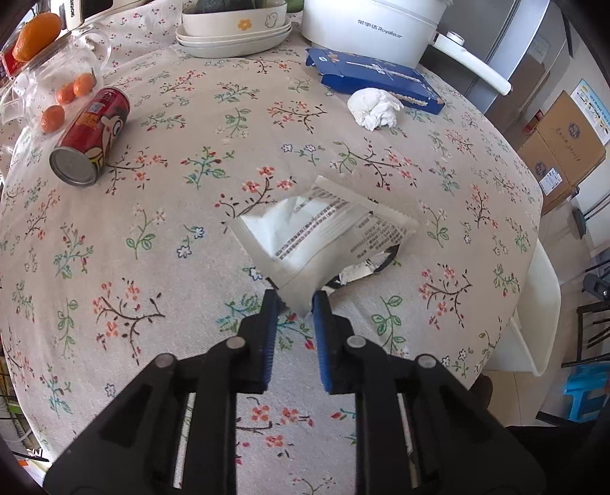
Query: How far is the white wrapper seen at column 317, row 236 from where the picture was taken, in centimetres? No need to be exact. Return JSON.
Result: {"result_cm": 12}
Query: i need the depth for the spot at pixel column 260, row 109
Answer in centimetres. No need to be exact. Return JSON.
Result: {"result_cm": 19}
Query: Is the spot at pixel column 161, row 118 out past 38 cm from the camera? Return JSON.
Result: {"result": false}
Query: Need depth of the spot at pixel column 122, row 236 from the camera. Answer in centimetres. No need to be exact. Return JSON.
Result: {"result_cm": 13}
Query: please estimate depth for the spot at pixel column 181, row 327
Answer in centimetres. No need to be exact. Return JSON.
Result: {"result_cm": 11}
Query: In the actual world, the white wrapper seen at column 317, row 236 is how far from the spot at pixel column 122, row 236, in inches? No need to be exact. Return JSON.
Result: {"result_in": 5}
